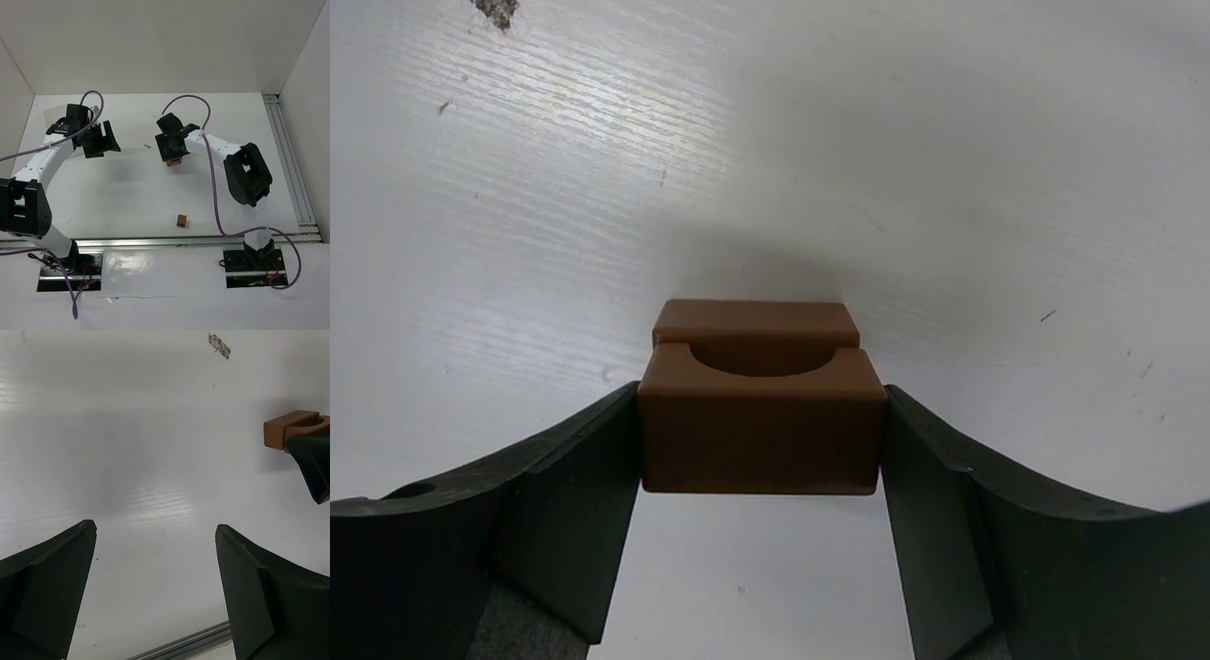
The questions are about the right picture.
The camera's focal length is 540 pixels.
**Question:** Is the reddish-brown wood block at (762, 428) positioned less than 10 mm from the arm's fingertips?
**Answer:** nope

